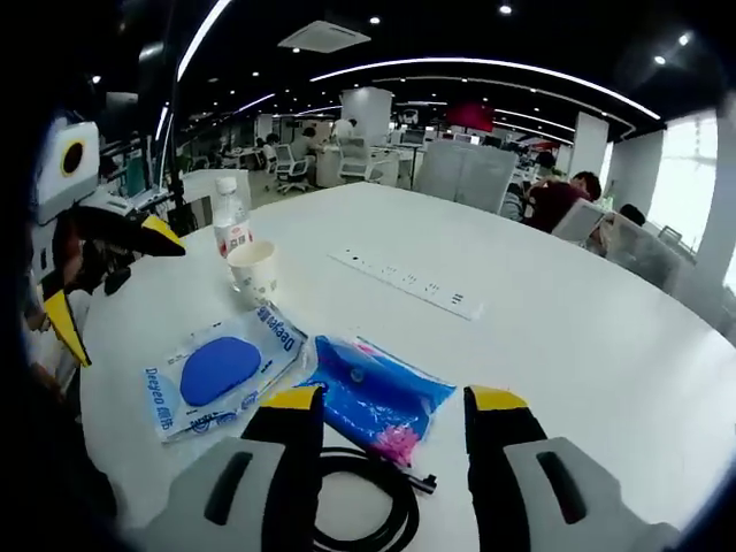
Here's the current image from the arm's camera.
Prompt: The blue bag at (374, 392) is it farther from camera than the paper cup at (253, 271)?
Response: No

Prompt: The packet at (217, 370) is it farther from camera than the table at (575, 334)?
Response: No

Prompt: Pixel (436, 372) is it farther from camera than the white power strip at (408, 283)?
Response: No

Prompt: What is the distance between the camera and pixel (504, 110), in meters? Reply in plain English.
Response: The distance between the lens and pixel (504, 110) is 4.031 m.

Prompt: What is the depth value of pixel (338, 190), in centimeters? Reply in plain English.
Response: In this image, the depth of pixel (338, 190) is roughly 95.3 cm.

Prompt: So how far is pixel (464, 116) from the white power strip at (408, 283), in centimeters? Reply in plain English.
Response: Measured point to point, pixel (464, 116) and the white power strip at (408, 283) are 310.2 cm apart.

